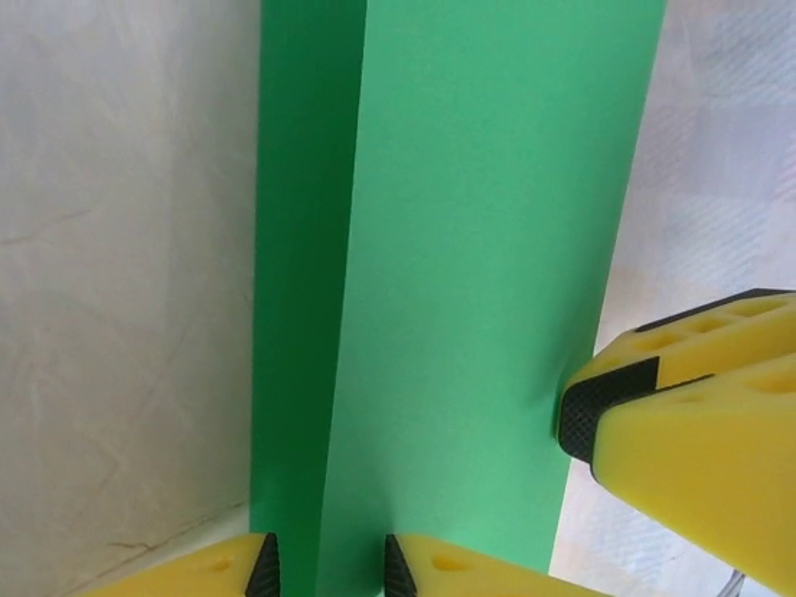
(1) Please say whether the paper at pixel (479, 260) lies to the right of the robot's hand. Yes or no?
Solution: yes
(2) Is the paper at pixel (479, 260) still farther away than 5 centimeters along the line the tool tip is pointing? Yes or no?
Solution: no
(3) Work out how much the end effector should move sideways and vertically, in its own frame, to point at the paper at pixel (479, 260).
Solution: right 2.5 centimeters, up 4.4 centimeters
